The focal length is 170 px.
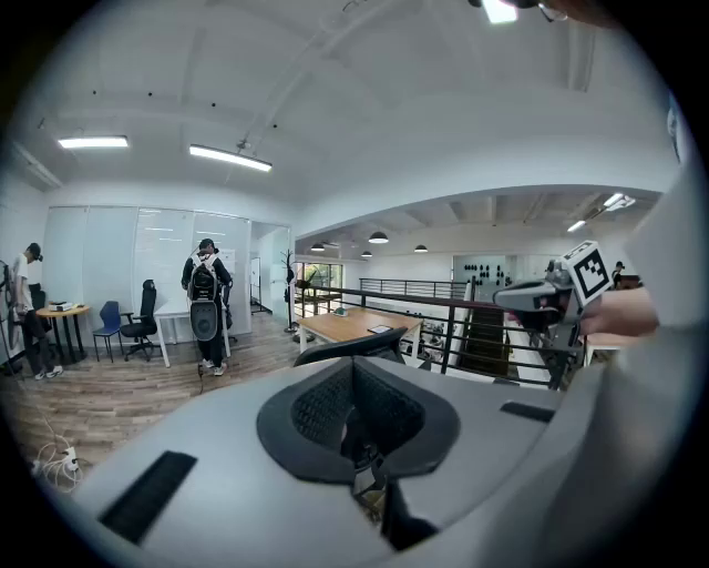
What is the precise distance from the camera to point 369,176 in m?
2.37

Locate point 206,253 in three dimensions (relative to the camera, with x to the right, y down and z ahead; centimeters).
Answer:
(-180.4, -33.2, 166.7)

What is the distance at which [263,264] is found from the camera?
4.76 meters

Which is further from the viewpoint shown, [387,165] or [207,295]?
[387,165]

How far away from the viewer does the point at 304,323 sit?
1.66m

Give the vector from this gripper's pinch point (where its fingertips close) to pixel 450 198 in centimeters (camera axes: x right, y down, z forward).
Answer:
(112.6, -101.0, 155.7)

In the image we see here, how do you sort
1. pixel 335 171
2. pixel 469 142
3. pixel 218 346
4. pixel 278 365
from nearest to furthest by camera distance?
pixel 469 142 < pixel 218 346 < pixel 278 365 < pixel 335 171

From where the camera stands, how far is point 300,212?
148.88 inches

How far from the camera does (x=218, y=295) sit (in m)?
1.73

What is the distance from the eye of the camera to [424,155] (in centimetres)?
177.7

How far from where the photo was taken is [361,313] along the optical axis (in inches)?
83.02

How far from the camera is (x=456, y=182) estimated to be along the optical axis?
154.4 centimetres

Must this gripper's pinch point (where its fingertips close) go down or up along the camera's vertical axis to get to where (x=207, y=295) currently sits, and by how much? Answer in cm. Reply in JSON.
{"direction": "down", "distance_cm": 12.8}

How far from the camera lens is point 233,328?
285.4 cm

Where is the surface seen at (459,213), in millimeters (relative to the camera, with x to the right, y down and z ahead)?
(4094, -2569, 5544)

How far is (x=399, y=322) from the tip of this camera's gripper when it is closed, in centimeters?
174.7

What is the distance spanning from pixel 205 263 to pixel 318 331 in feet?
5.06

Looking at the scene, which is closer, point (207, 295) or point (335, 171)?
point (207, 295)

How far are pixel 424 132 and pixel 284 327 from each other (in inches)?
176.27

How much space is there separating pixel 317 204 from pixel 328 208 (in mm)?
429

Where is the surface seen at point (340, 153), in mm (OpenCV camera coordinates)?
(-236, -2504, 2837)

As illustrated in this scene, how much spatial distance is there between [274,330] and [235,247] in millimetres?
1936

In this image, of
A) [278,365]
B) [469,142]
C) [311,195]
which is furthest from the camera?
[311,195]

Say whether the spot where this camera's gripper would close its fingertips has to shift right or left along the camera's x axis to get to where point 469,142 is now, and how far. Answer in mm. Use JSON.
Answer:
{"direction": "right", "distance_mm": 1368}

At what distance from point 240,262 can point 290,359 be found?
213.4 centimetres

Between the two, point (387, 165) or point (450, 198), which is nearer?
point (450, 198)

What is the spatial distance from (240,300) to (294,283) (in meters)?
1.16
